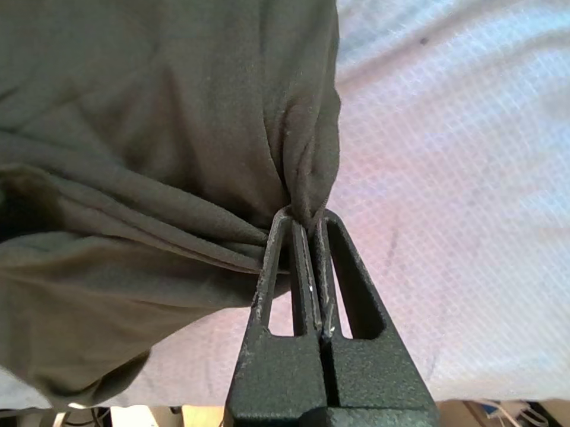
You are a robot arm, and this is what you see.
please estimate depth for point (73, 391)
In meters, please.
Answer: 0.236 m
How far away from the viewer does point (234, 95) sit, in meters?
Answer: 0.178 m
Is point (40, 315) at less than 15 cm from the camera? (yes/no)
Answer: No
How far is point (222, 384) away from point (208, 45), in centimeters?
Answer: 23.0 cm
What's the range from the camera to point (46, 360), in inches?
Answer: 8.6 in
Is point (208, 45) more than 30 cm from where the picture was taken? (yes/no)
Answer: No
